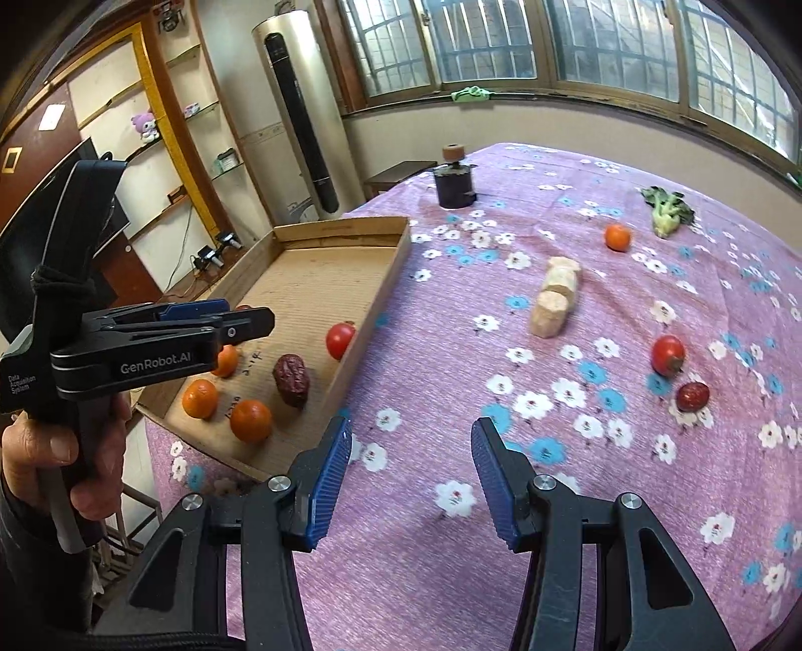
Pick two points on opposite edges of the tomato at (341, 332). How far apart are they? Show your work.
True size ≈ 3.0 cm
Endpoints: (329, 353), (348, 321)
Apparent size = sqrt((348 - 329)^2 + (353 - 321)^2) = 37 px
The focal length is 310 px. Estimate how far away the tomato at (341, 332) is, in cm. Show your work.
Depth = focal length * true size / apparent size = 310 * 3.0 / 37 = 25.1 cm
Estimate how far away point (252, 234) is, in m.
1.886
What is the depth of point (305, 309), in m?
0.303
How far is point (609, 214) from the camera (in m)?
0.339
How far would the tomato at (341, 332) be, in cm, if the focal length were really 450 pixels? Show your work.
Depth = focal length * true size / apparent size = 450 * 3.0 / 37 = 36.5 cm
